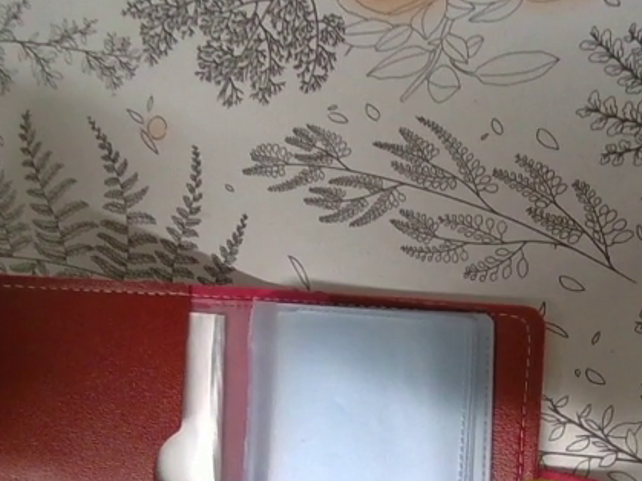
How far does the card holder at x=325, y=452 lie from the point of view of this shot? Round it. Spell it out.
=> Seventeen centimetres
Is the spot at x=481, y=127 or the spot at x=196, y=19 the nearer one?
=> The spot at x=481, y=127
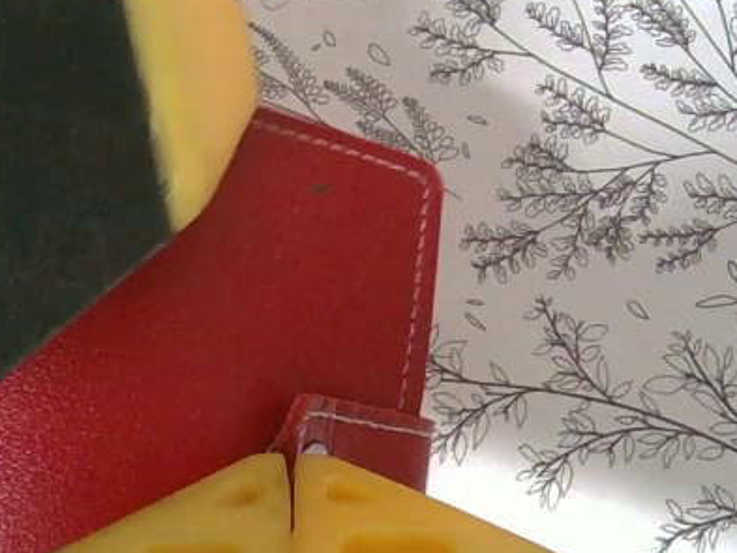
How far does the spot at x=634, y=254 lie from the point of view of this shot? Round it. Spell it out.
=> Eighteen centimetres
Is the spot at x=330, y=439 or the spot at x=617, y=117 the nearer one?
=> The spot at x=330, y=439
